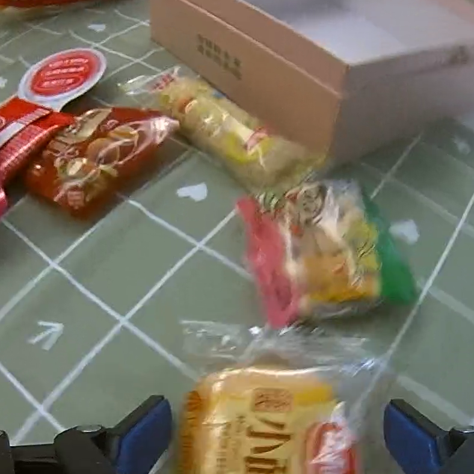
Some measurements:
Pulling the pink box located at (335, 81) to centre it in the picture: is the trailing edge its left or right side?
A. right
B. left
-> A
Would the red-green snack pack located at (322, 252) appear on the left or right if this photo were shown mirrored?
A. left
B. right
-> A
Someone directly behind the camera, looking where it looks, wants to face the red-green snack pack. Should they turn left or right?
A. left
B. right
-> B
